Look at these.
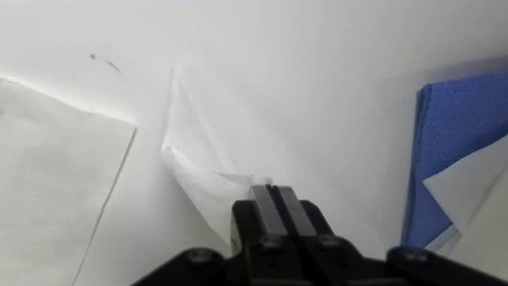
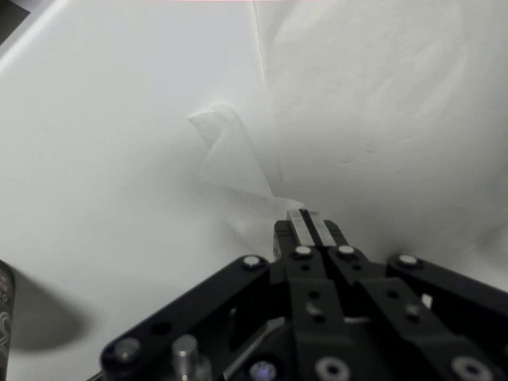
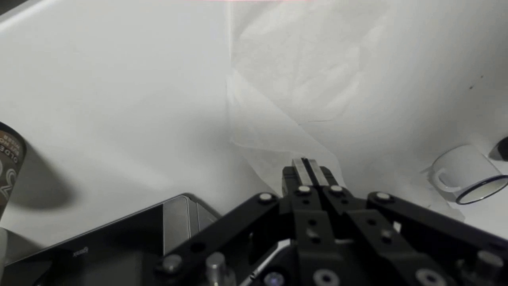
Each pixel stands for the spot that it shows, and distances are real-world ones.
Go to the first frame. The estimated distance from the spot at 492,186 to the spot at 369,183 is 3.1 inches.
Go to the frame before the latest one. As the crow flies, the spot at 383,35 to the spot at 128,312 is 13.0 inches.
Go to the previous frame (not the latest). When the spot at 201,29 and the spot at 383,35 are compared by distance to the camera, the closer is the spot at 201,29.
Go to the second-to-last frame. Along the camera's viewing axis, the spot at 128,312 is 14.1 inches out.
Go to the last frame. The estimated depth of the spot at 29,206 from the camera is 14.5 inches.
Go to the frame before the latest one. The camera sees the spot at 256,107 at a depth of 9.6 inches.
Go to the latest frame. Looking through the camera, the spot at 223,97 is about 11.8 inches away.
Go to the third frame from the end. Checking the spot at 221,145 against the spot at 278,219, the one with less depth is the spot at 278,219.
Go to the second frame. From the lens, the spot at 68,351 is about 14.7 inches away.
